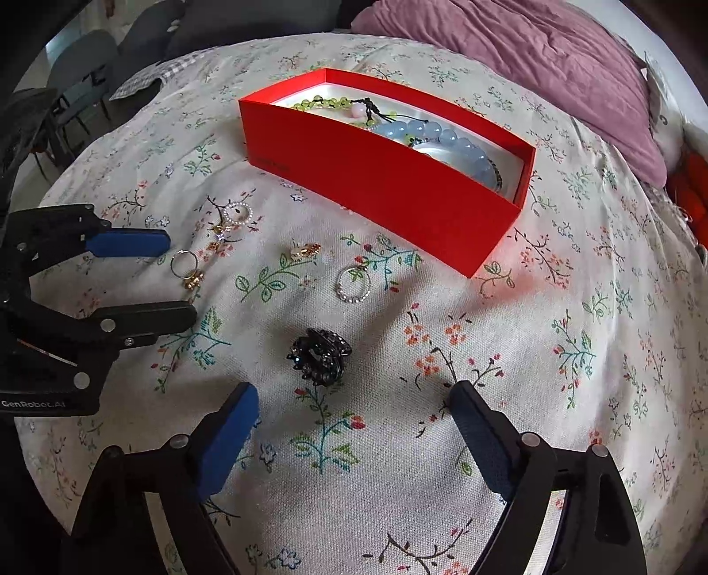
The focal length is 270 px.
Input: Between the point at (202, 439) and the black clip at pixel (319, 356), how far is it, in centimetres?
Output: 5.7
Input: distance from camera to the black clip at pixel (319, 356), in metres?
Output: 0.110
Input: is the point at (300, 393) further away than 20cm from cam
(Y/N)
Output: N
